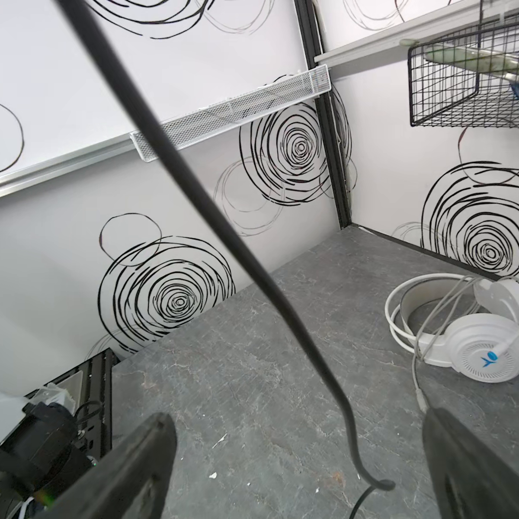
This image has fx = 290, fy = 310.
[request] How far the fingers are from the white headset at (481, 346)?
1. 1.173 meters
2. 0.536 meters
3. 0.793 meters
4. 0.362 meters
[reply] 4
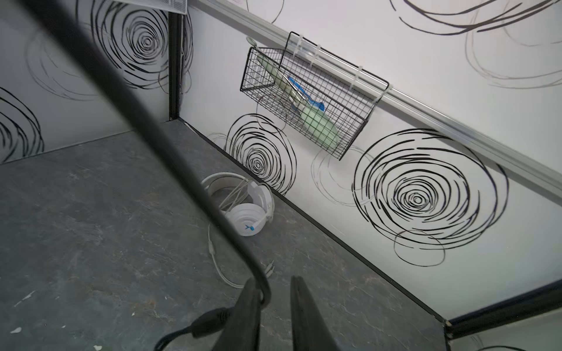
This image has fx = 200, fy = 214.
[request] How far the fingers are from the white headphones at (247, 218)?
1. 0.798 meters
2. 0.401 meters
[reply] 2
